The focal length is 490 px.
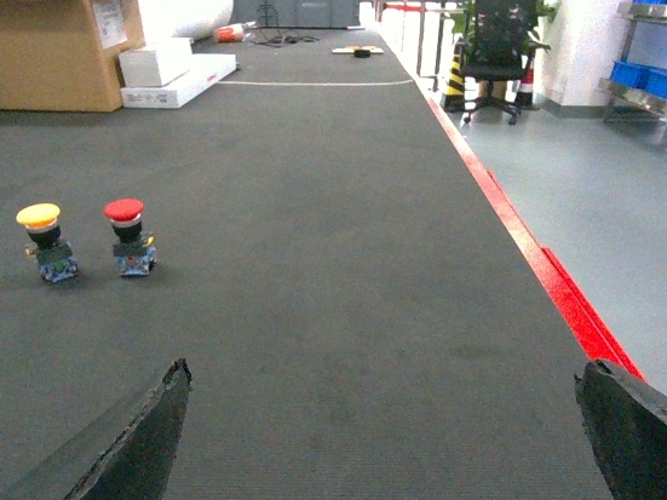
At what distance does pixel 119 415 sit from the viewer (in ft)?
0.26

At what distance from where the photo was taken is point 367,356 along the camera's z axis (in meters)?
0.42

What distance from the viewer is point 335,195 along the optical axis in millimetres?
733

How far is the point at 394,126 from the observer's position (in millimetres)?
1054

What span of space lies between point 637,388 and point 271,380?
0.33 meters

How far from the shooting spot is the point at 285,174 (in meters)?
0.81

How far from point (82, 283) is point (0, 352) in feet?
0.36

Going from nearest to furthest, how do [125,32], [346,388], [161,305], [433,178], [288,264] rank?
[346,388], [161,305], [288,264], [433,178], [125,32]

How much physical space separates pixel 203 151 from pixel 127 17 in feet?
1.76

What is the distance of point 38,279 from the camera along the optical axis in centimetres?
51.8

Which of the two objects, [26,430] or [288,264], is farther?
[288,264]

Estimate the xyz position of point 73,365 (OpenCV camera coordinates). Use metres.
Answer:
(-0.218, 0.097, 0.404)

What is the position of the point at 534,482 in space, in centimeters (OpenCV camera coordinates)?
(13.2, 15.3, 31.4)

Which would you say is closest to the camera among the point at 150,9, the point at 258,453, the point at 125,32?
the point at 258,453

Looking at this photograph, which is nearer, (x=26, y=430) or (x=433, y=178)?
(x=26, y=430)

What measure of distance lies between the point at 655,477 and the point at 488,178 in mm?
763

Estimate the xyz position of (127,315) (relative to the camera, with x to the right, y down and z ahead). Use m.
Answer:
(-0.197, 0.063, 0.463)

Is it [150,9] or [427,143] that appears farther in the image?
[150,9]

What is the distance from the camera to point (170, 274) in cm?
52.8

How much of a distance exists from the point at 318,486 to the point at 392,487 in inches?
1.89

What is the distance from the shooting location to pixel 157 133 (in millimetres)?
999

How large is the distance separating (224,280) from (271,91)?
0.96 m

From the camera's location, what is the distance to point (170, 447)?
0.09m
